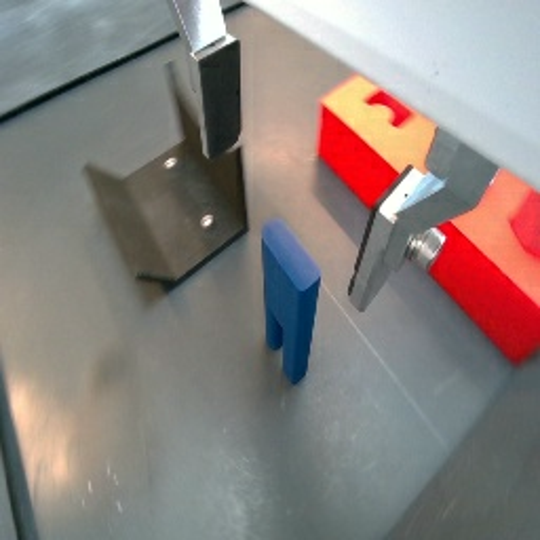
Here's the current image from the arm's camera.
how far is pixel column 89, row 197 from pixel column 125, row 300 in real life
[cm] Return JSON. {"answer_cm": 11.3}
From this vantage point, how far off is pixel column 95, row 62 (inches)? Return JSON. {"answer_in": 16.9}
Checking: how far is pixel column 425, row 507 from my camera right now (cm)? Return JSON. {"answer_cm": 19.9}
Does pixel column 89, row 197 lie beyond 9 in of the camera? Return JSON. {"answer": true}
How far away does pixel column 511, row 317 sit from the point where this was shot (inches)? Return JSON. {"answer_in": 9.2}
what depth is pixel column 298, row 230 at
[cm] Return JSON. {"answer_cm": 31.2}
